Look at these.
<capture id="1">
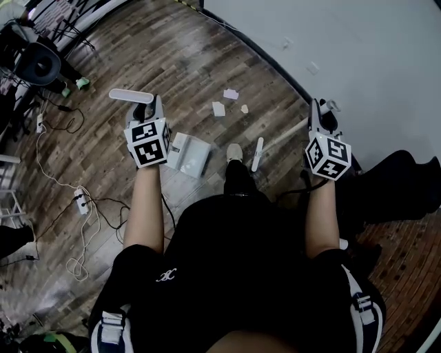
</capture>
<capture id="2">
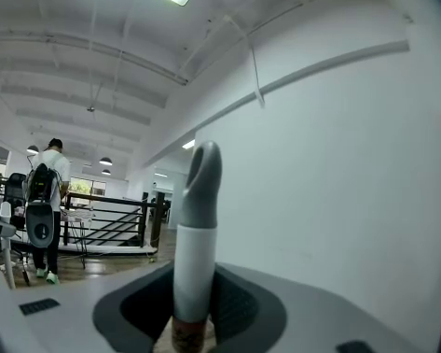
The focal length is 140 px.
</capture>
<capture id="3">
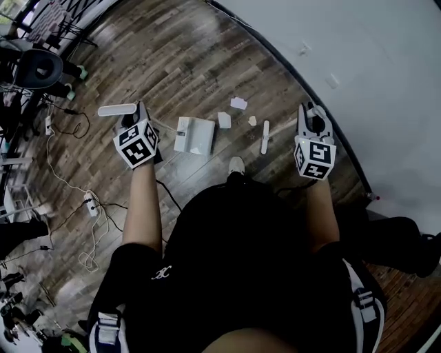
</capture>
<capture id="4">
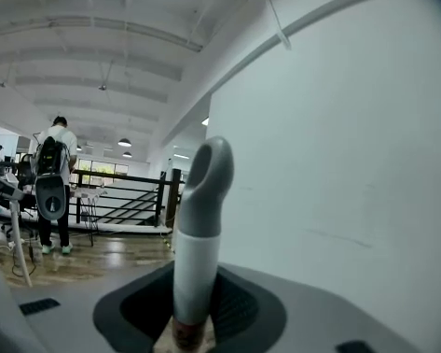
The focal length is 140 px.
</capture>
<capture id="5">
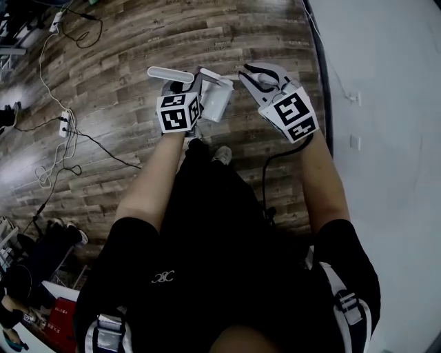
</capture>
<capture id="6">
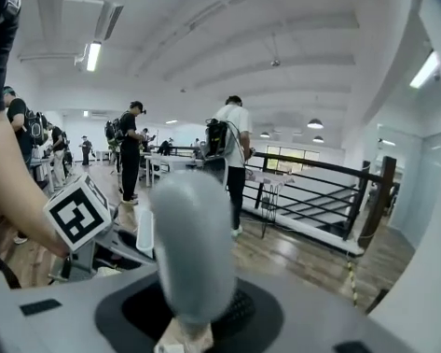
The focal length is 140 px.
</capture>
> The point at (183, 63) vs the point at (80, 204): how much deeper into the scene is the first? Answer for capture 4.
3.7 feet
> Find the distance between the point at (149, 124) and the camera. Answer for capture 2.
14.2 feet
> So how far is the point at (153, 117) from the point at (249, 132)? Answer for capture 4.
18.1 feet
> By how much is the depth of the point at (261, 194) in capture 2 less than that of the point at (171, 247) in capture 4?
2.9 feet
